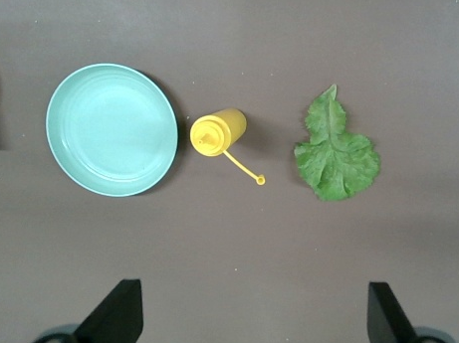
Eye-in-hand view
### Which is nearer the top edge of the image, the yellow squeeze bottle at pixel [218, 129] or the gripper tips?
the yellow squeeze bottle at pixel [218, 129]

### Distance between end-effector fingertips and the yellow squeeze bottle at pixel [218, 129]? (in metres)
0.287 metres

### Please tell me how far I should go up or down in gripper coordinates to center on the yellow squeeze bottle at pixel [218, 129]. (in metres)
up by 0.052 metres

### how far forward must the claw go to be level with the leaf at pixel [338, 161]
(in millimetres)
410 millimetres

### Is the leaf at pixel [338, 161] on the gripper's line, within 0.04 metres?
no

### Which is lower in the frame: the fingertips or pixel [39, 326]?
pixel [39, 326]

